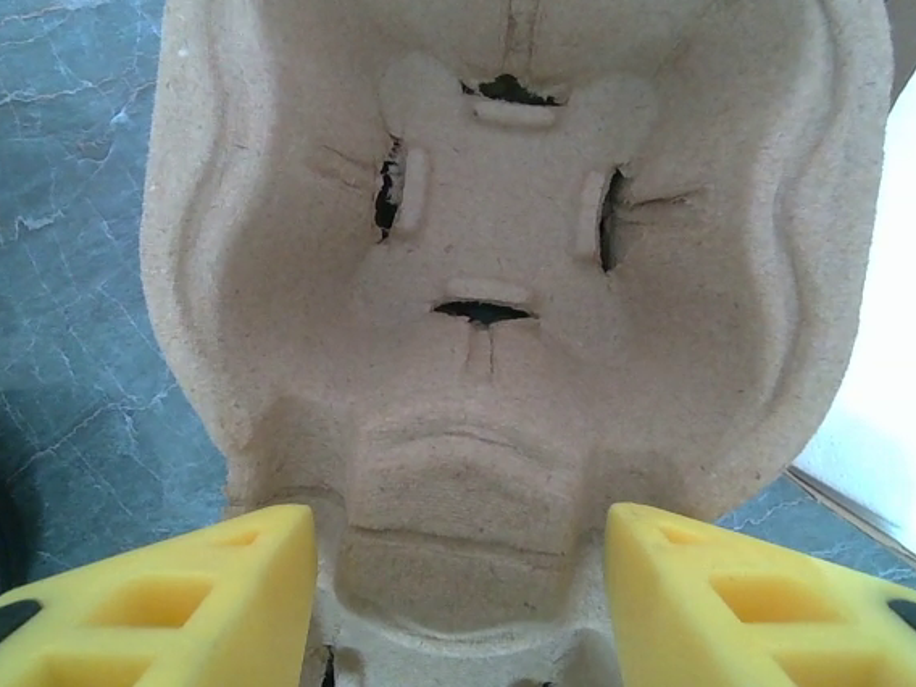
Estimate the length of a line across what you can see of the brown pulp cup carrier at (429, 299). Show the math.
True size ≈ 10.0 cm
Opposite edges: (147, 299), (860, 299)
Apparent size = 860 - 147 = 713 px
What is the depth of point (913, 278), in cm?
15.4
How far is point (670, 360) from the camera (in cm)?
10.3
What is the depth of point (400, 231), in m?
0.124
